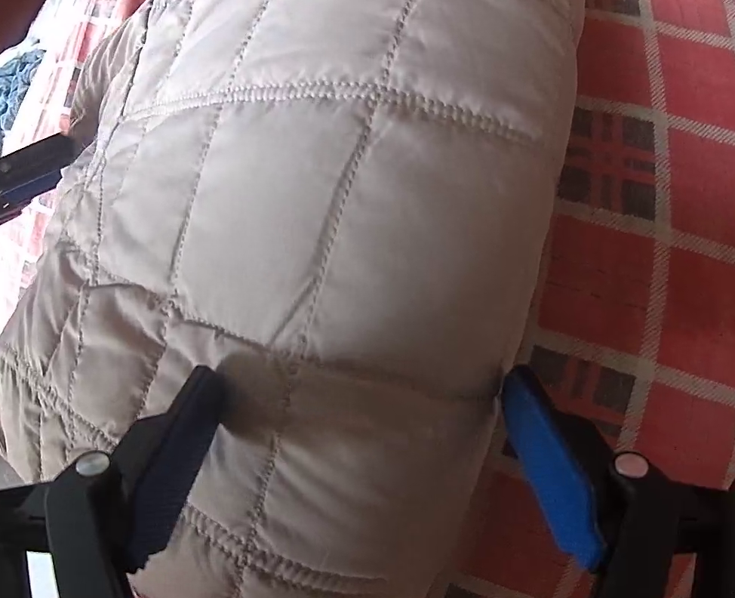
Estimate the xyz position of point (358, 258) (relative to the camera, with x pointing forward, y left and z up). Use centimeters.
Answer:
(11.1, 0.2, 1.0)

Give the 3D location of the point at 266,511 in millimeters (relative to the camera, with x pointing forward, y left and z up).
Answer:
(113, 27, -57)

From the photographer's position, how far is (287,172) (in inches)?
4.69

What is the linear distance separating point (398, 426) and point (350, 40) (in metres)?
0.105

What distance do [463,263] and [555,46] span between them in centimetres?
7.0

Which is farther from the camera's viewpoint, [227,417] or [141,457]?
[227,417]

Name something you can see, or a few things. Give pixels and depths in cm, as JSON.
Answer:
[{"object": "crumpled blue cloth", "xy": [1, 93], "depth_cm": 131.0}, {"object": "pale beige quilted padded jacket", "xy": [330, 184], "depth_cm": 11.4}]

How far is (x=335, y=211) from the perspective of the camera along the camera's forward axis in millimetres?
113

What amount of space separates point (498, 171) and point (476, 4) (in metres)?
0.051

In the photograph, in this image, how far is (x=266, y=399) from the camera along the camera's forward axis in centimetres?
11.4

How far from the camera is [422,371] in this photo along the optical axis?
11.0cm

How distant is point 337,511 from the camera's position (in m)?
0.109

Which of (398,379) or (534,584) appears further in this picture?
(534,584)

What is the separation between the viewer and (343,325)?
0.364 ft

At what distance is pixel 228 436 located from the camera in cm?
11.8

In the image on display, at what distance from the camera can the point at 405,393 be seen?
110 millimetres

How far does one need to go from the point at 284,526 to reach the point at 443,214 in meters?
0.090

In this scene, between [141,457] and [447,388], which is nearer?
[141,457]
